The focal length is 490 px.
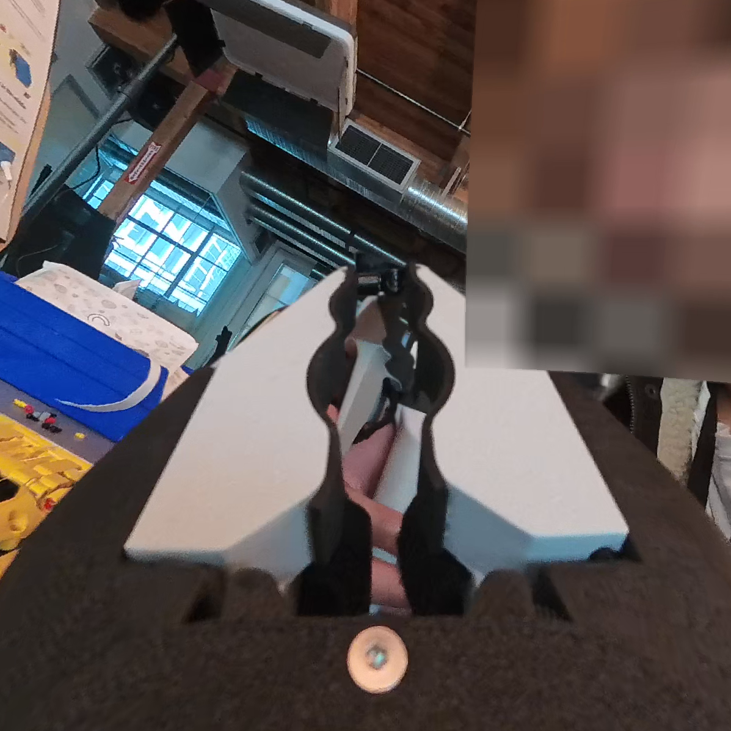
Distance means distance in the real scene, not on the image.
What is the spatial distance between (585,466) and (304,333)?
0.195 feet

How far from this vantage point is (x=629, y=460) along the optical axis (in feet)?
0.249

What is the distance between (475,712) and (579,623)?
1.7 centimetres

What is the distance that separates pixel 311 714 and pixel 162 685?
1.5 centimetres

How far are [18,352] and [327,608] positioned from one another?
22.98 inches

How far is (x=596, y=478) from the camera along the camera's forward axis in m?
0.073

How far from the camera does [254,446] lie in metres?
0.081

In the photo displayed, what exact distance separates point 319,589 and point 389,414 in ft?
0.311

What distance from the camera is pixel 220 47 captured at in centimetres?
90.2

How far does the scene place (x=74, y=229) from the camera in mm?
1508

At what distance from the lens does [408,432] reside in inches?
10.19

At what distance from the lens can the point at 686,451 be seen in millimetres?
352

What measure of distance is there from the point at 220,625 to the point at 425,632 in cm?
2.2

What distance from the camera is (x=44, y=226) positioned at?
4.508 ft

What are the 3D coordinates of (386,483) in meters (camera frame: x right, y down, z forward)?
(0.011, 0.052, 0.231)

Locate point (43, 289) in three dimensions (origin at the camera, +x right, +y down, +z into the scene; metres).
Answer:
(-0.436, -0.109, 0.687)

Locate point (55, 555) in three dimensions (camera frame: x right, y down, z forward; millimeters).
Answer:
(-39, 24, 68)

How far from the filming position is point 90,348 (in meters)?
0.598
